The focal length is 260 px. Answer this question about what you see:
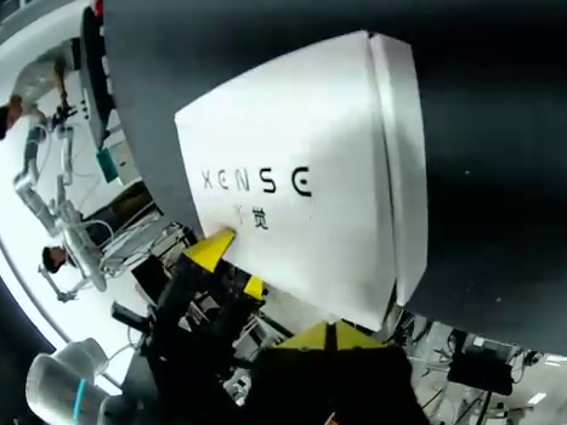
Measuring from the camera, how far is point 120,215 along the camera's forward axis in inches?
69.75

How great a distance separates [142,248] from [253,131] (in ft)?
5.99

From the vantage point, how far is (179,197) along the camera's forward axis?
0.45m

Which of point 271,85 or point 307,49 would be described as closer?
point 307,49

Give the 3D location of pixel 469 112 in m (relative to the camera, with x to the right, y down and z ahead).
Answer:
(0.085, -0.050, 0.090)

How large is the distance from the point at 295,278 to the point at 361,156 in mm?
91

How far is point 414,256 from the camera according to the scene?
0.411 ft

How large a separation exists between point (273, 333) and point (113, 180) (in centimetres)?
274.5

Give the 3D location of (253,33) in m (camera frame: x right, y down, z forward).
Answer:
(-0.028, -0.131, 0.153)

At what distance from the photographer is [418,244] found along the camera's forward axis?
128 mm

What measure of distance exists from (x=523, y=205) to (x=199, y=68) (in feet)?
0.93

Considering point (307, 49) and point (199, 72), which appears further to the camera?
point (199, 72)

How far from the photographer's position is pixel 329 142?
104mm

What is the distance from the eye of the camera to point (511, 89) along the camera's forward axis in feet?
0.22

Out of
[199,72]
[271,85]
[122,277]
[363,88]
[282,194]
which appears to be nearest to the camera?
[363,88]

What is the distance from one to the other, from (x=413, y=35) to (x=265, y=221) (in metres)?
0.14

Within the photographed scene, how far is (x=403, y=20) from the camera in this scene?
0.09 meters

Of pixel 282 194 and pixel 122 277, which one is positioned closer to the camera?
pixel 282 194

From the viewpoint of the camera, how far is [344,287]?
5.00 inches

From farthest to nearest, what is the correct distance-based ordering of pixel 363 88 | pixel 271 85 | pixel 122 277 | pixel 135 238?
pixel 122 277 > pixel 135 238 > pixel 271 85 > pixel 363 88

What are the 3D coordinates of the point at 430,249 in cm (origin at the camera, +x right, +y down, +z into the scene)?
(9.6, 2.4, 14.6)

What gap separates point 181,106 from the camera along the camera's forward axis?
0.28m

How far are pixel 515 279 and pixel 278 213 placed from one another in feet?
0.51
